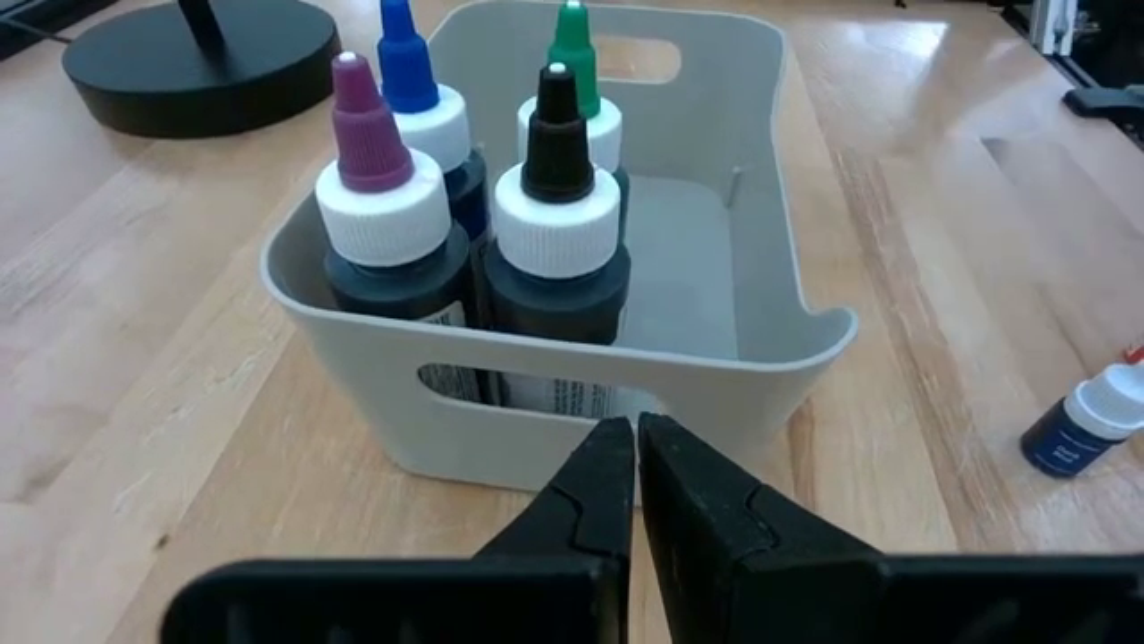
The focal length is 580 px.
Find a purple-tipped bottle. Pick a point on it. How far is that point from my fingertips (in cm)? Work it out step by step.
Where the fingertips would meet: pixel (630, 429), depth ≈ 11.0 cm
Purple-tipped bottle: pixel (399, 271), depth ≈ 13.7 cm
Forward = object depth - fingertip depth = 13.7 - 11.0 = 2.7 cm
Right of the fingertips ≈ -5.2 cm
Down from the fingertips ≈ -3.3 cm
Straight-line distance = √(forward² + right² + down²) = √(2.7² + (-5.2)² + (-3.3)²) = 6.7 cm
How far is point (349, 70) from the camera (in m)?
0.114
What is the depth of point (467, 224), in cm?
16.5
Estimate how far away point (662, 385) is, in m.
0.129
